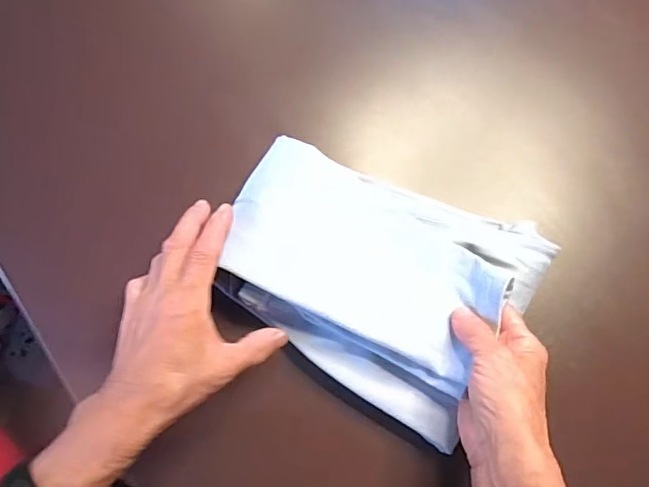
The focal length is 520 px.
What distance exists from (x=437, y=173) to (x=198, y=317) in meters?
0.787

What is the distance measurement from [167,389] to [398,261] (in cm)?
18.2

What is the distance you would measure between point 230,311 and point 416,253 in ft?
0.476

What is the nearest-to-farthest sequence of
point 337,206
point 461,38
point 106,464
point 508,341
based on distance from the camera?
point 106,464 → point 508,341 → point 337,206 → point 461,38

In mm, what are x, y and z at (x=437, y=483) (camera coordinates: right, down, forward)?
(82, 174, 379)

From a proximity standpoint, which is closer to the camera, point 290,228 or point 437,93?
point 290,228

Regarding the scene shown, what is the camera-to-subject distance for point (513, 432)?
12.05 inches

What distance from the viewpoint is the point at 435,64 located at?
999 mm

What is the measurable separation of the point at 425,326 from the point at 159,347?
0.182 meters

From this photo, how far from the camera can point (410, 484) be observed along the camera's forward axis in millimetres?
383

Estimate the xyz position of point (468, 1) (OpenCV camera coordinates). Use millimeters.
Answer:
(261, -439, 947)

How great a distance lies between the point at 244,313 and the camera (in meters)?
0.395

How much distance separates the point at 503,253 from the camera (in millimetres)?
396

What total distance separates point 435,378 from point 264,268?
14.4 centimetres

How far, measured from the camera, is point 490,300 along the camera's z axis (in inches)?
14.18

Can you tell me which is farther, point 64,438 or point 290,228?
point 290,228

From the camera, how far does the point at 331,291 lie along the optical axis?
1.263 ft

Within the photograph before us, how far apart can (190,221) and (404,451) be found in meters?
0.231

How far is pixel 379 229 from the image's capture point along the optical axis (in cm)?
39.5

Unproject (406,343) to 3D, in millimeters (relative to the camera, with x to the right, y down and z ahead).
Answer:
(59, 71, 375)

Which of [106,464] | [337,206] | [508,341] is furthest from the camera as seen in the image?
[337,206]

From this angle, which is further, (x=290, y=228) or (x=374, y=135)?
(x=374, y=135)

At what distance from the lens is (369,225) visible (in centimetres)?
39.6
